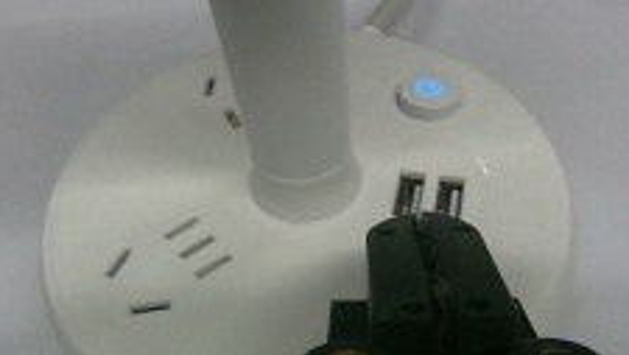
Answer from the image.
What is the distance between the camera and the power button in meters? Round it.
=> 0.15 m
